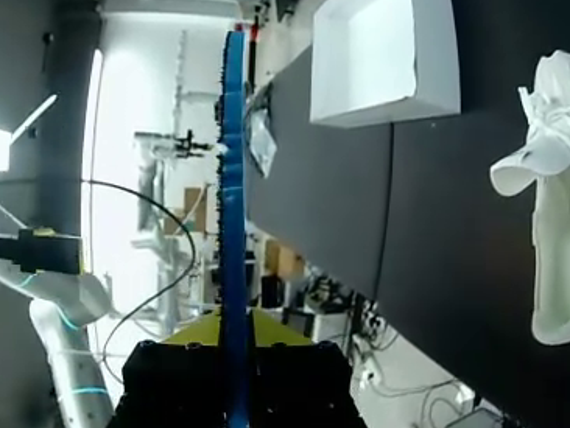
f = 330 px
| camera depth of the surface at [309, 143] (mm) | 1018 |
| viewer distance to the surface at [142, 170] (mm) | 1523 |
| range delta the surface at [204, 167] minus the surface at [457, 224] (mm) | 3797 |
